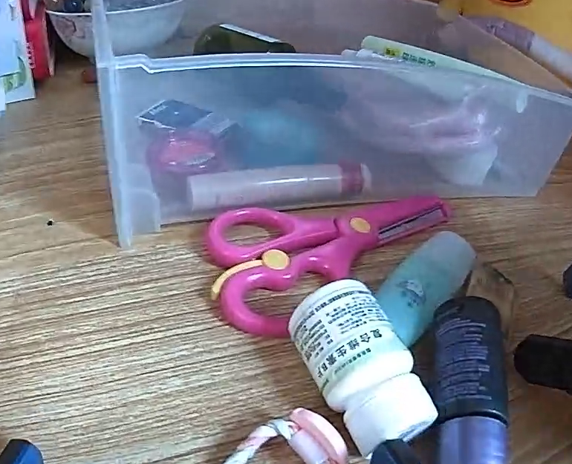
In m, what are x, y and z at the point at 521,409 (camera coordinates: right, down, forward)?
(0.093, 0.061, 0.147)

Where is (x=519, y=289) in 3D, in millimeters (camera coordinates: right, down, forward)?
(113, 22, 198)

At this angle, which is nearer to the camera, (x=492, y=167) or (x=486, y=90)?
(x=486, y=90)

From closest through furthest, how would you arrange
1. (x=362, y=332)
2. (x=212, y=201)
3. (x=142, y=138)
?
(x=362, y=332), (x=142, y=138), (x=212, y=201)

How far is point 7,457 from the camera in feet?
0.26

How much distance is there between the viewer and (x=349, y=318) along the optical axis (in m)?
0.13

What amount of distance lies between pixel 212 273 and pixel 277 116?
64 millimetres

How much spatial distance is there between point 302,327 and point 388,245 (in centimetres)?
8.3

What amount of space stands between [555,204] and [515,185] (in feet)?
0.15

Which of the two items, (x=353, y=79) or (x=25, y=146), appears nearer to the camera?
(x=353, y=79)

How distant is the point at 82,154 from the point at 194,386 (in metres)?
0.15

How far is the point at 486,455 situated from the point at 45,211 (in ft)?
0.64

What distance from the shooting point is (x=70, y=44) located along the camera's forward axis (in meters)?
0.28

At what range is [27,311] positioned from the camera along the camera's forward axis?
0.14m

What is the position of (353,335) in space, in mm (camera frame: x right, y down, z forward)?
(19, 29, 126)

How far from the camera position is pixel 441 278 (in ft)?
0.56

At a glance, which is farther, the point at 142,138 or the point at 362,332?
the point at 142,138

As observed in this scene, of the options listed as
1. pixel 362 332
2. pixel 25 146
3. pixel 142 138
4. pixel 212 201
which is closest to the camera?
pixel 362 332

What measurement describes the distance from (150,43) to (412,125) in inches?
7.29

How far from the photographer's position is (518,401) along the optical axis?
0.493ft

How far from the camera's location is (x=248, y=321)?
0.491ft

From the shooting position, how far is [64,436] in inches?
4.43

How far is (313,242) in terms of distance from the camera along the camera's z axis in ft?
0.60
